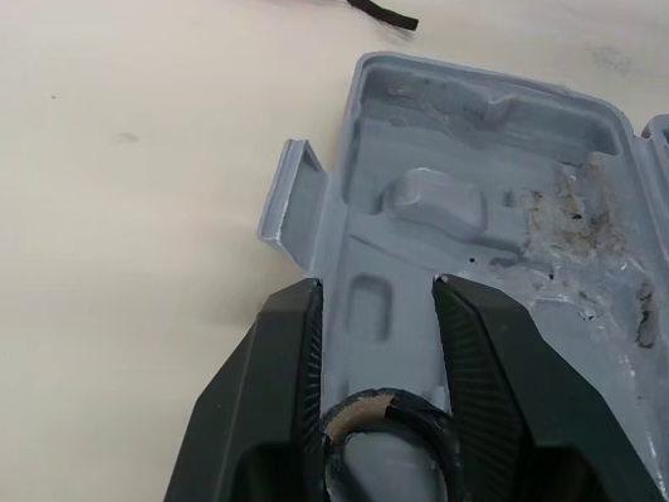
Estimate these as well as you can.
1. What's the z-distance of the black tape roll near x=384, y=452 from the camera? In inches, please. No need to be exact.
Roughly 5 in from the viewpoint.
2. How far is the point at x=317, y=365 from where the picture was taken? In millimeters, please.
Approximately 82 mm.
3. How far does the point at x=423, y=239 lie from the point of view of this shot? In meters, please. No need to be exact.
About 0.17 m from the camera.
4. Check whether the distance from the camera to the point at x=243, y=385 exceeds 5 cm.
Yes.
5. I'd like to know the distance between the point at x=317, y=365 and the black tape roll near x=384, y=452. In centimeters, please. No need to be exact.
I get 6 cm.
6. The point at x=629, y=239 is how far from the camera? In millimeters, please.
Somewhere near 181 mm.
